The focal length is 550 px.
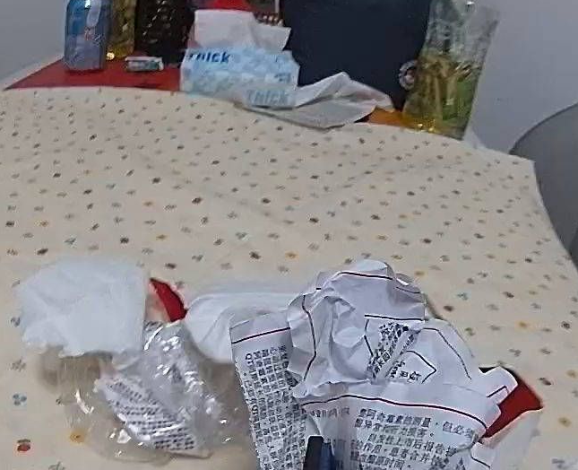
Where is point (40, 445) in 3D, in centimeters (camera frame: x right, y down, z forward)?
(-11.1, 8.6, 21.0)

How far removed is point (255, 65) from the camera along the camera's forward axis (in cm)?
63.5

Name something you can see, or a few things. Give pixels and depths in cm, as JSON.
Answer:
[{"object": "tissue box", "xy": [237, 73], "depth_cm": 62.6}, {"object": "white tissue", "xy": [80, 305], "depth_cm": 23.4}, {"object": "dark bag", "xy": [358, 18], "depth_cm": 70.2}, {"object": "crumpled printed paper", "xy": [375, 368], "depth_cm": 12.1}]

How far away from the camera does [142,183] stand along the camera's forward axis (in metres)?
0.436

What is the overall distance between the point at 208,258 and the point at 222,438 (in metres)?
0.147

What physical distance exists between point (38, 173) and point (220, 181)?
15.8 centimetres

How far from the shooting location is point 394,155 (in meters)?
0.584

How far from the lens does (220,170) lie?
1.574 ft

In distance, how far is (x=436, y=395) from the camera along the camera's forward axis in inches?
4.49

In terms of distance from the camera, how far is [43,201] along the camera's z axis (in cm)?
39.3

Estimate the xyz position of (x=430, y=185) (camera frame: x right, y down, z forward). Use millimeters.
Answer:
(136, -50, 523)

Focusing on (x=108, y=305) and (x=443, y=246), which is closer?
(x=108, y=305)

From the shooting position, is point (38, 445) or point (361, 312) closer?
point (361, 312)

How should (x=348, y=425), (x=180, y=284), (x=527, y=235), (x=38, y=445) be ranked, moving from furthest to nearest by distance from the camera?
(x=527, y=235) → (x=180, y=284) → (x=38, y=445) → (x=348, y=425)

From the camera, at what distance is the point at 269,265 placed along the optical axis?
1.171 feet

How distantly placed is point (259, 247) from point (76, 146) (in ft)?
0.765

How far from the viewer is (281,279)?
13.60 inches

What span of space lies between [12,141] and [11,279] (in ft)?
0.807
